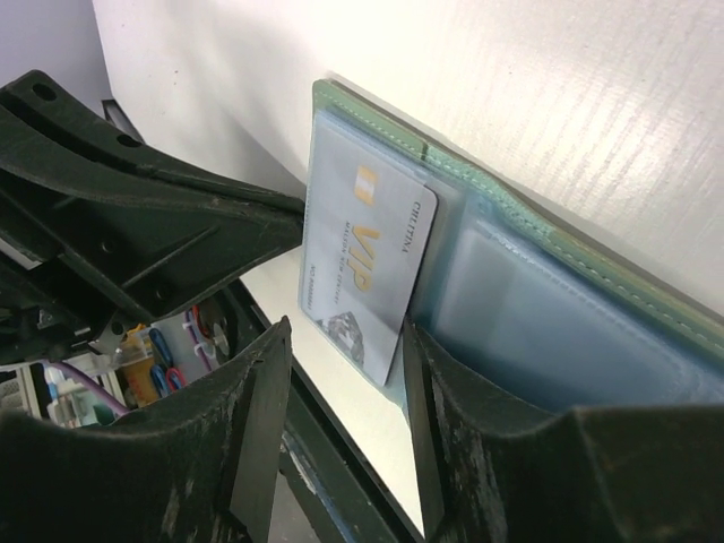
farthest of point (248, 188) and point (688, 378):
point (248, 188)
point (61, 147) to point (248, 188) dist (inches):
2.7
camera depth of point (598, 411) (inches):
1.4
